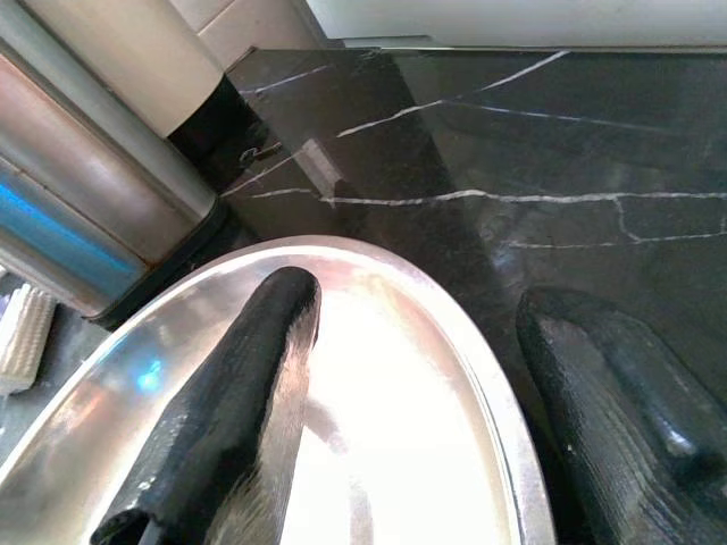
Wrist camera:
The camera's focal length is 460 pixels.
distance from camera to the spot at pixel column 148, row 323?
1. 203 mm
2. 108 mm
1
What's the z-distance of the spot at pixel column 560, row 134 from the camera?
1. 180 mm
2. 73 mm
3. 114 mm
1
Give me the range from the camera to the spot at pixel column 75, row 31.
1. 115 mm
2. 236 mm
2
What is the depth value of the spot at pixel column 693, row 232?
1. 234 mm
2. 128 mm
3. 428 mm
2
